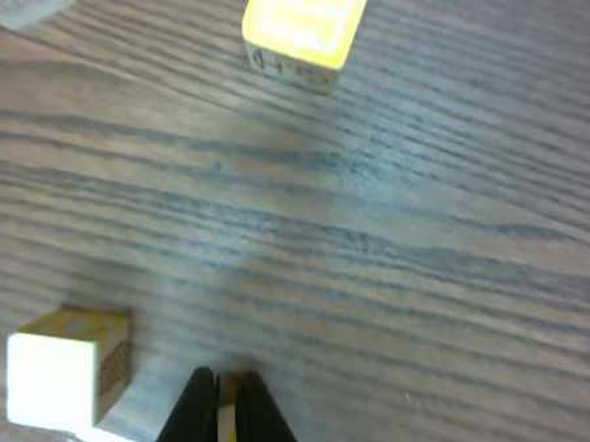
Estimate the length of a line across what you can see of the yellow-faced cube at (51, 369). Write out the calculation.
Actual span ≈ 4.1 cm
Opposite edges: (8, 369), (128, 369)
Apparent span = 128 − 8 = 120 px
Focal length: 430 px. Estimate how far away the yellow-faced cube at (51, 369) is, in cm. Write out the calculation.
Distance from the camera = focal length × actual span ÷ apparent span = 430 × 4.1 ÷ 120 = 14.7 cm
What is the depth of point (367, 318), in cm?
15.4
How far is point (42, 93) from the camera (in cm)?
16.1
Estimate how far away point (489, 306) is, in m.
0.149
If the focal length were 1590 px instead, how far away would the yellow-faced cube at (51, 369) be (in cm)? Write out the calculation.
Distance from the camera = focal length × actual span ÷ apparent span = 1590 × 4.1 ÷ 120 = 54.3 cm
